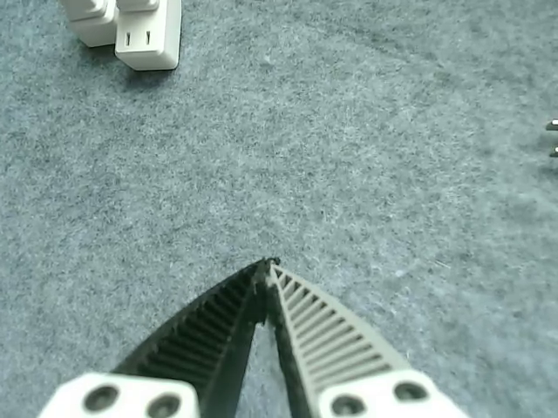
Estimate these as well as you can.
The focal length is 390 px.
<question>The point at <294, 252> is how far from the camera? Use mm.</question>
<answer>182 millimetres.</answer>
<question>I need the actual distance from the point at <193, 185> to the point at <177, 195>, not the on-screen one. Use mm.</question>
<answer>10 millimetres.</answer>
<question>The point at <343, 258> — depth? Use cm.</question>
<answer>17.6 centimetres.</answer>
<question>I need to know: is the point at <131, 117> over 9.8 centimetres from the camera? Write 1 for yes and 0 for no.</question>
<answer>1</answer>
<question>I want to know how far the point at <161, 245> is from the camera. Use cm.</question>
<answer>19.8 centimetres.</answer>
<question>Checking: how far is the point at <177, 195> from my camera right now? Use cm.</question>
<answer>20.3 centimetres.</answer>
